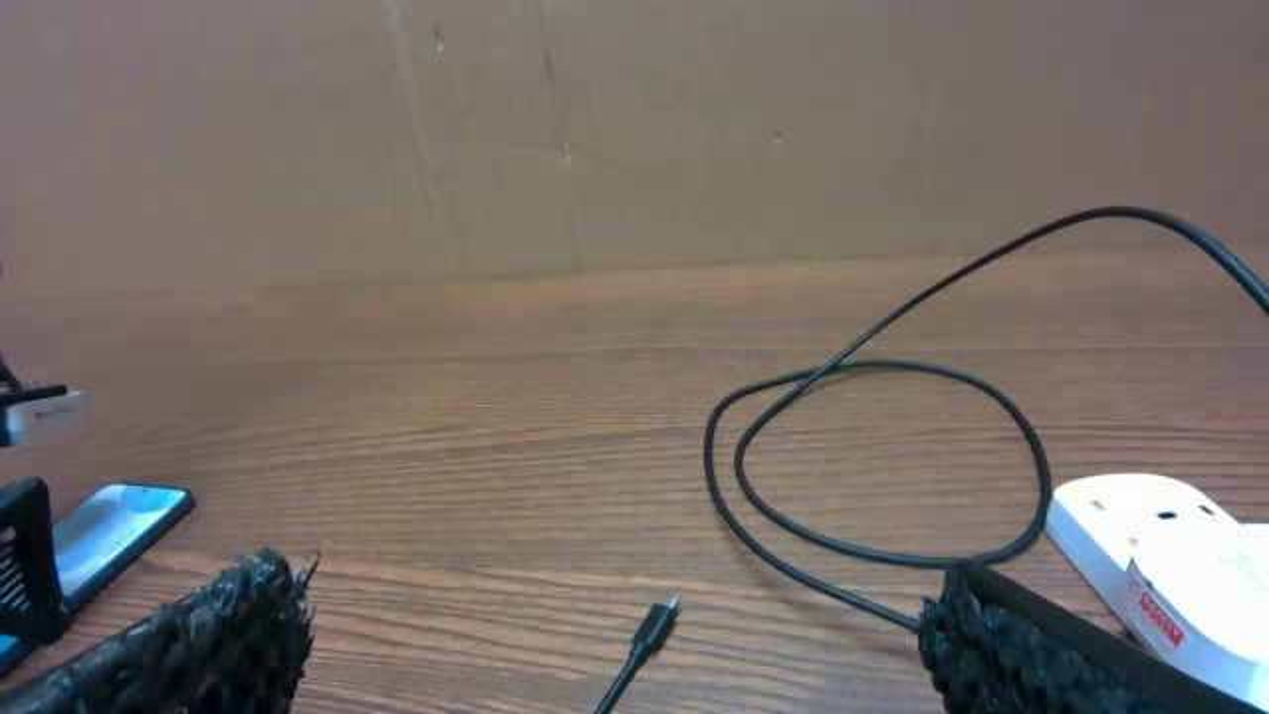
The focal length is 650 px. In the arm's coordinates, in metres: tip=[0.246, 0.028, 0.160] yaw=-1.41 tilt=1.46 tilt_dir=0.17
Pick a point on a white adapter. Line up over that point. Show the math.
White adapter: pixel (1170, 558)
Where the gripper would land: below the image
Gap right in the image: about 0.191 m
Gap up in the image: about 0.106 m
Image right, in the arm's axes = (cos(yaw), sin(yaw)) = (cos(-1.41), sin(-1.41)) = (0.160, -0.987)
Image up, in the arm's axes = (-sin(yaw), cos(yaw)) = (0.987, 0.160)
Move = gap right * image right + gap up * image up = 0.191 * (0.160, -0.987) + 0.106 * (0.987, 0.160) = (0.135, -0.172) m
New position = tip + move = (0.246, 0.028) + (0.135, -0.172) = (0.381, -0.144) m
Length of the move = sqrt(0.135^2 + (-0.172)^2) = 0.219 m
Already lined up (within 0.02 m)? 0.219 >= 0.02, so no
